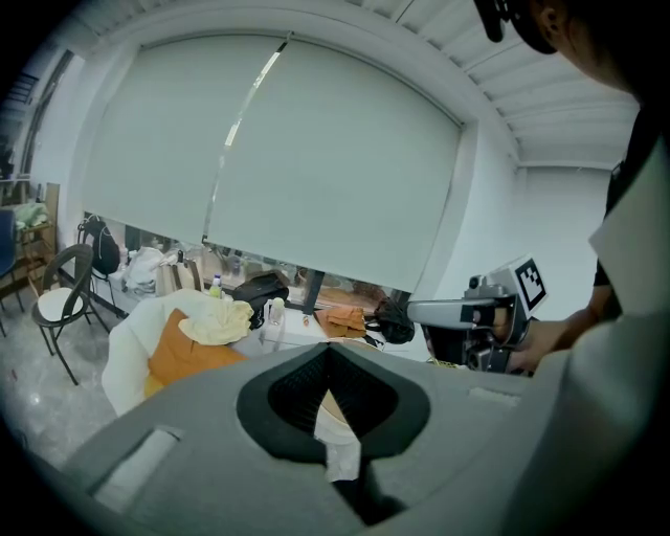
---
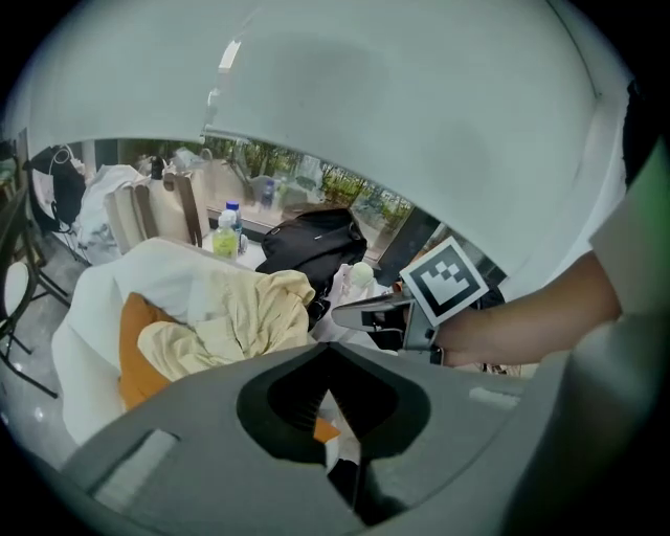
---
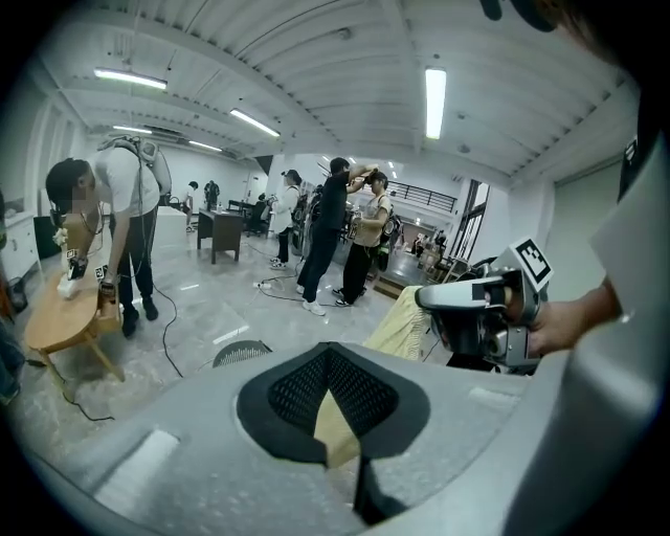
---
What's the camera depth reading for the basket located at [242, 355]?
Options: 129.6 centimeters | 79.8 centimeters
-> 79.8 centimeters
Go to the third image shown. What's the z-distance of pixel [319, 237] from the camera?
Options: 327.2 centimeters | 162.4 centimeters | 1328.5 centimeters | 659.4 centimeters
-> 162.4 centimeters
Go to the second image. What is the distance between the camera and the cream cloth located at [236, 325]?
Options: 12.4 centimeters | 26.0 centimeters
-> 26.0 centimeters
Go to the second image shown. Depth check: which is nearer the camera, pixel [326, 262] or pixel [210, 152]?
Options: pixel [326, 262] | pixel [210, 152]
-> pixel [326, 262]
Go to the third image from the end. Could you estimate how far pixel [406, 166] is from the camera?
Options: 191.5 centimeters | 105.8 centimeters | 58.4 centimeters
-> 105.8 centimeters
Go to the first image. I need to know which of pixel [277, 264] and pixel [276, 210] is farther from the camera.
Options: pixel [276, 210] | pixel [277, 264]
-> pixel [277, 264]
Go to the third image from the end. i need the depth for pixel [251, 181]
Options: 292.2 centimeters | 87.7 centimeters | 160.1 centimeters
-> 87.7 centimeters
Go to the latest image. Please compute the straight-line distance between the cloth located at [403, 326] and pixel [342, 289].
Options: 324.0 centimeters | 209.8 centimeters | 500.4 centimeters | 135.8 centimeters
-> 209.8 centimeters
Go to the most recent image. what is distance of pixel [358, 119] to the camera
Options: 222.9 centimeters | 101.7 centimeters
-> 222.9 centimeters
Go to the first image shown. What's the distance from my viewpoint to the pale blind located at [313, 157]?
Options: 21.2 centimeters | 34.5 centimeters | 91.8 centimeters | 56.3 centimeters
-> 91.8 centimeters
